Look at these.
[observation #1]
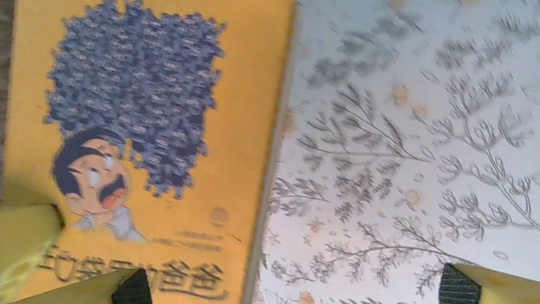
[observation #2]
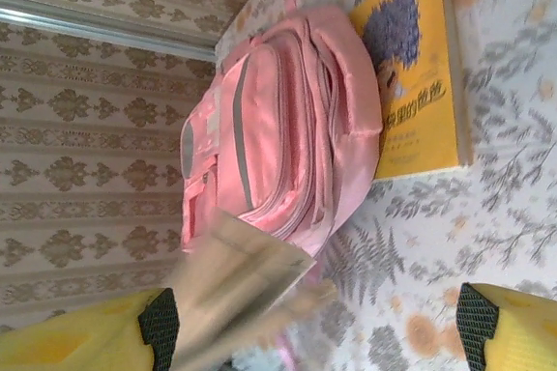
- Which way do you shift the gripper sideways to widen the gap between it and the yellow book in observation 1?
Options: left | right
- right
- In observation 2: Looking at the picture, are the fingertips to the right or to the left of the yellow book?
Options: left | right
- left
